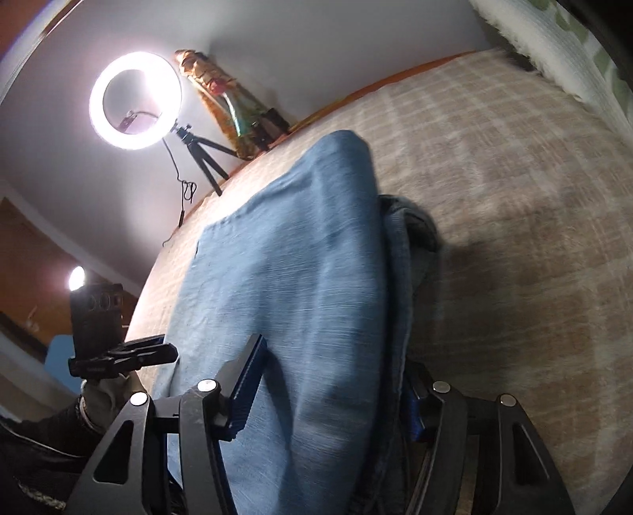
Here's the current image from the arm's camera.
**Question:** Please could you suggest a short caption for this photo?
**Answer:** Robot gripper at work on blue cloth

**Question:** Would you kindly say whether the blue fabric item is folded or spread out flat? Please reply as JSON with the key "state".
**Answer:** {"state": "folded"}

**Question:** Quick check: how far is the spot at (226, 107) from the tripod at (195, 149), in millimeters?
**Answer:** 142 mm.

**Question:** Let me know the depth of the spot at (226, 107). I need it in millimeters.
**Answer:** 404 mm.

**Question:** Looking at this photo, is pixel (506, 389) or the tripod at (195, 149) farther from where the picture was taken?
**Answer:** The tripod at (195, 149).

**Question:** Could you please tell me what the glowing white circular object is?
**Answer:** It is a ring light.

